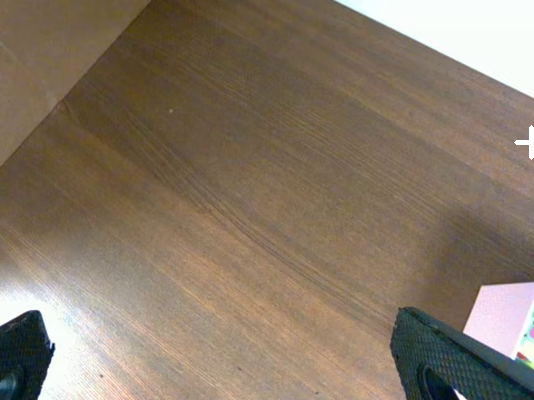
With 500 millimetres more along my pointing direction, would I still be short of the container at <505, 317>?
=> no
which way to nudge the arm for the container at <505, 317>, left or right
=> right
